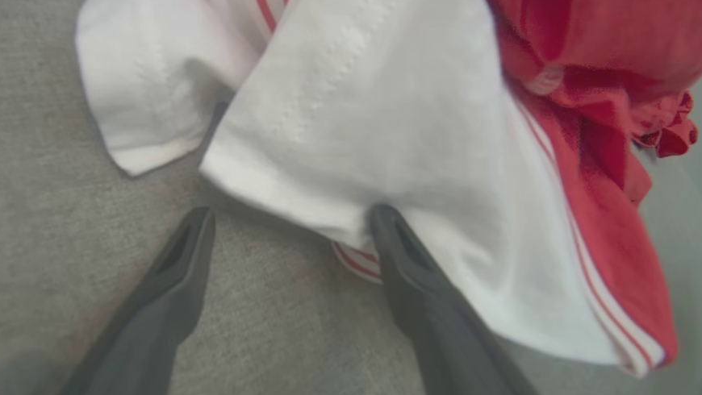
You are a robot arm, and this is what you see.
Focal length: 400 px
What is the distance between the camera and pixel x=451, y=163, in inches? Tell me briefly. The range from the camera to pixel x=451, y=163 is 4 inches.
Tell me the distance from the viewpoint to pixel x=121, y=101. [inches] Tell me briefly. Pixel x=121, y=101 has a depth from the camera of 3 inches.
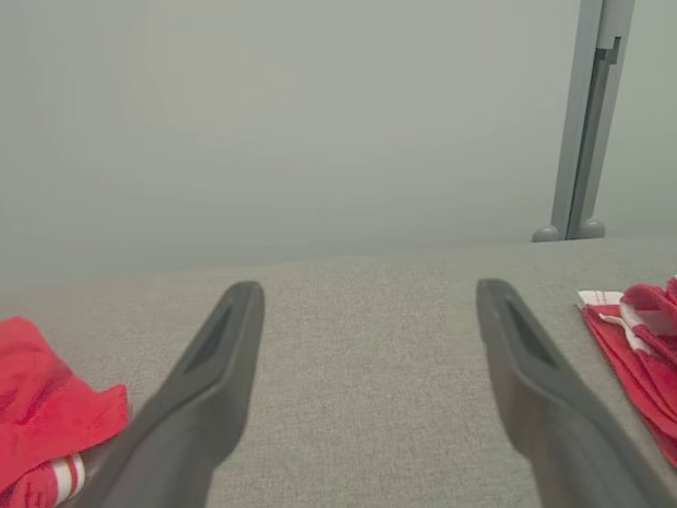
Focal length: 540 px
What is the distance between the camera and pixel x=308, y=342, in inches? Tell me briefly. The range from the camera to pixel x=308, y=342 is 14 inches.
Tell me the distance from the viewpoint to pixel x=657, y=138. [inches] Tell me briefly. Pixel x=657, y=138 has a depth from the camera of 29 inches.
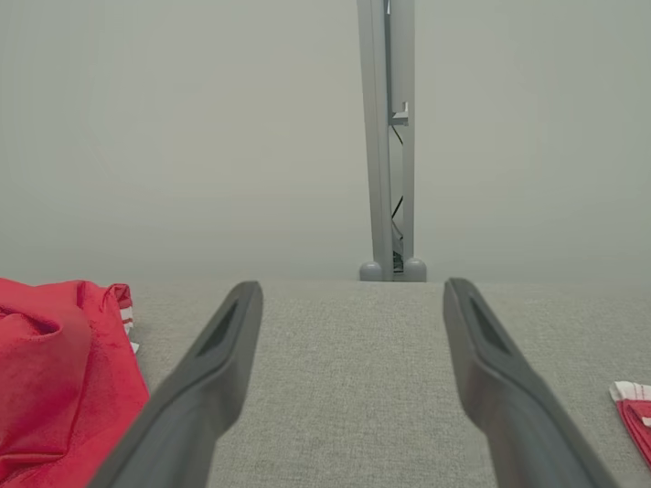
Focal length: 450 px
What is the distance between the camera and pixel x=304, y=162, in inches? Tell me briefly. The range from the camera to pixel x=304, y=162 is 28 inches.
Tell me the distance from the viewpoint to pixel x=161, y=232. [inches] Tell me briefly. Pixel x=161, y=232 has a depth from the camera of 32 inches.
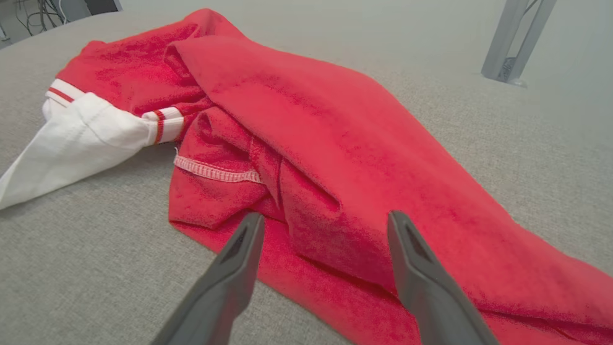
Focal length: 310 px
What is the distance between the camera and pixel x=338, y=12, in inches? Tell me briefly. The range from the camera to pixel x=338, y=12 is 25 inches.
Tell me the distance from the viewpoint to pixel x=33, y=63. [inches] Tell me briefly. Pixel x=33, y=63 has a depth from the camera of 15 inches.
